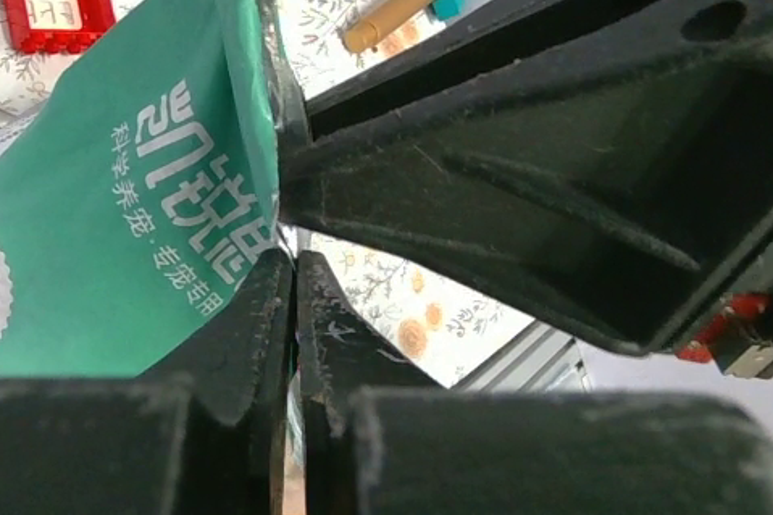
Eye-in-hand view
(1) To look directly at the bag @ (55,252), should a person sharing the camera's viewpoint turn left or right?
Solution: left
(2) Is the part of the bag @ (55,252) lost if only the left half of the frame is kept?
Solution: no
